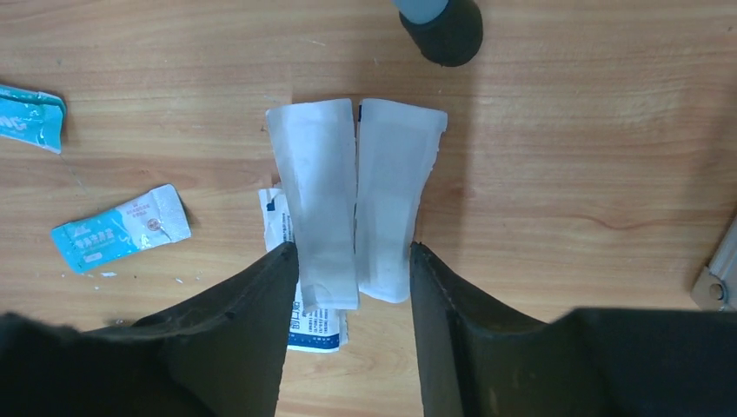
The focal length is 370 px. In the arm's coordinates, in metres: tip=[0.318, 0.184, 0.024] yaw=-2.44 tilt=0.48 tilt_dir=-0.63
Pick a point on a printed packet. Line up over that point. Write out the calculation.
Printed packet: at (299, 328)
Where the gripper would land: (349, 251)
Offset right in the image: about -0.025 m
Offset up in the image: about -0.045 m
Image right, in the arm's axes = (cos(yaw), sin(yaw)) = (cos(-2.44), sin(-2.44)) = (-0.764, -0.645)
Image up, in the arm's axes = (-sin(yaw), cos(yaw)) = (0.645, -0.764)
Move = offset right * image right + offset up * image up = -0.025 * (-0.764, -0.645) + (-0.045) * (0.645, -0.764) = (-0.010, 0.051) m
Goal = tip + move = (0.318, 0.184) + (-0.010, 0.051) = (0.308, 0.235) m
Length of the move = sqrt((-0.010)^2 + 0.051^2) = 0.052 m
Already lined up (within 0.02 m)? 0.052 >= 0.02, so no
